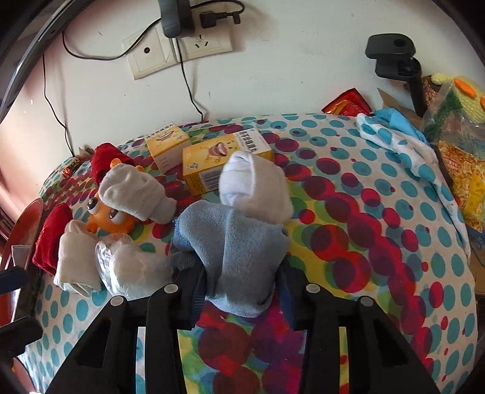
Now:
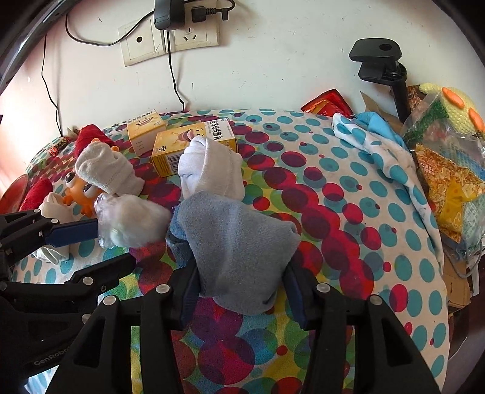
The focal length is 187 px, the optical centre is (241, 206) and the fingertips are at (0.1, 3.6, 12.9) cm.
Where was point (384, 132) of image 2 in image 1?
[406, 129]
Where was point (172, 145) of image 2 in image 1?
[205, 161]
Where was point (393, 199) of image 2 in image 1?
[423, 198]
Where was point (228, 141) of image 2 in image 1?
[264, 153]
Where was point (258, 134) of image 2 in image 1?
[287, 141]
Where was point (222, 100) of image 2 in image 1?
[242, 107]
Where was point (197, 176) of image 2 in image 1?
[246, 195]
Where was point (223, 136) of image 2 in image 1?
[259, 149]
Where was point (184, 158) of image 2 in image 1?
[227, 176]
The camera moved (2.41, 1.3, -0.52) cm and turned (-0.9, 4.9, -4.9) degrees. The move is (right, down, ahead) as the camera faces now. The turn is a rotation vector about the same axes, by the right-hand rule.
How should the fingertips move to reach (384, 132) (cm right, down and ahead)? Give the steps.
Same point in image 1: (406, 129)
Lens distortion: too large to triangulate
Depth by eye: about 19.8 cm
Right of the camera: about 20.9 cm
Down from the camera: about -10.7 cm
From the fingertips = (right, down, depth) - fingertips = (20.9, -10.7, 19.8) - (0.1, 3.6, 12.9) = (20.8, -14.3, 6.9) cm
Between the fingers? no
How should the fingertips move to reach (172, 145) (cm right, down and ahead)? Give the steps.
Same point in image 1: (205, 161)
Lens distortion: too large to triangulate
Depth by eye: about 17.1 cm
Right of the camera: about -6.9 cm
Down from the camera: about -6.1 cm
From the fingertips = (right, down, depth) - fingertips = (-6.9, -6.1, 17.1) - (0.1, 3.6, 12.9) = (-7.0, -9.7, 4.2) cm
Between the fingers? no
